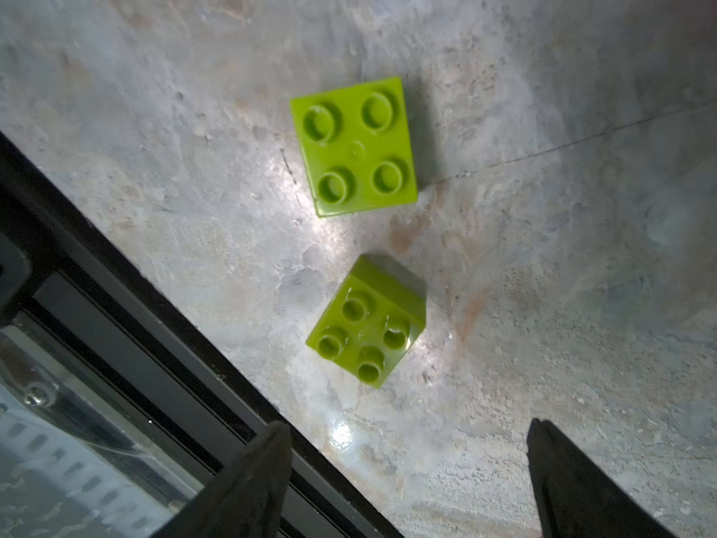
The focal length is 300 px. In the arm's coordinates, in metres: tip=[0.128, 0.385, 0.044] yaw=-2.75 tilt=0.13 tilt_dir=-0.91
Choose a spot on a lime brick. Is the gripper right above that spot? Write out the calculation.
Lime brick: pixel (348, 122)
Going straight down, the gripper lands at: (408, 357)
Error right in the picture ≈ -0.017 m
Error up in the picture ≈ 0.087 m
Picture right, in the arm's axes = (cos(yaw), sin(yaw)) = (cos(-2.75), sin(-2.75)) = (-0.924, -0.382)
Picture up, in the arm's axes = (-sin(yaw), cos(yaw)) = (0.382, -0.924)
Move = error right · picture right + error up · picture up = -0.017 · (-0.924, -0.382) + 0.087 · (0.382, -0.924) = (0.049, -0.074) m
Goal = tip + move = (0.128, 0.385) + (0.049, -0.074) = (0.177, 0.311) m
Length of the move = √(0.049² + (-0.074)²) = 0.089 m
Lined up (within 0.02 m)? 0.089 ≥ 0.02, so no
